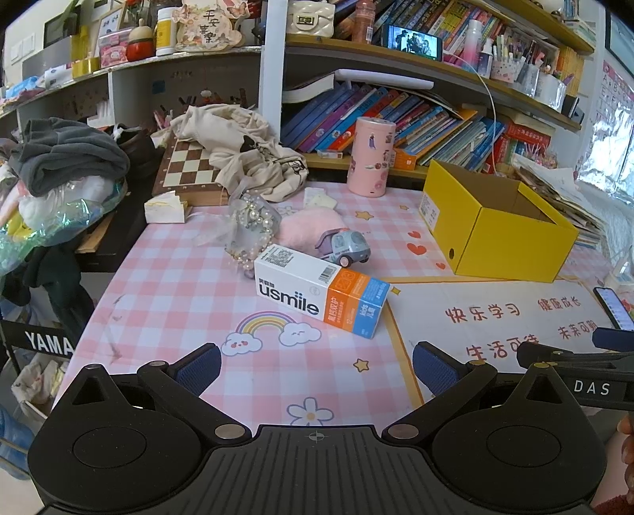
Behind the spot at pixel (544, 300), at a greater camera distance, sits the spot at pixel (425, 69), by 20.3 centimetres.
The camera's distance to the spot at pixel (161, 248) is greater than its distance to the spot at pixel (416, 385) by 13.9 centimetres.
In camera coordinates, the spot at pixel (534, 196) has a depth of 49.0 centimetres.
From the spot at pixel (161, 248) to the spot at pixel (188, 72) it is 66.3 centimetres.
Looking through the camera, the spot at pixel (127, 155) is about 45.4 centimetres away.
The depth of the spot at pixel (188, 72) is 69.0 centimetres.
